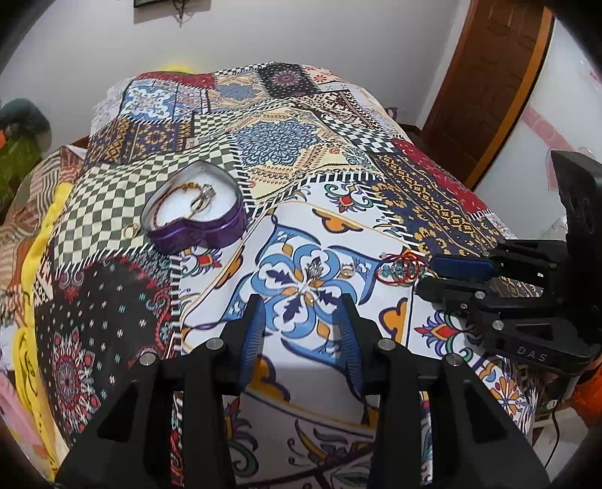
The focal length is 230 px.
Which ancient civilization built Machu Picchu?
The Inca

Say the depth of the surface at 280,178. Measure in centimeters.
Roughly 25.0 cm.

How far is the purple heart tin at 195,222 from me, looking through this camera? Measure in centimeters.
Close to 17.2 cm.

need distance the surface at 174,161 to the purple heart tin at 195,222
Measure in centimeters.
Looks like 15.9 cm.

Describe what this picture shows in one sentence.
A black gripper reaches over a bed-like surface covered in colorful patterned fabric, where a heart-shaped container and some small pieces of jewelry are lying, with another black robotic arm on the right.

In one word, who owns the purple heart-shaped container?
Unknown

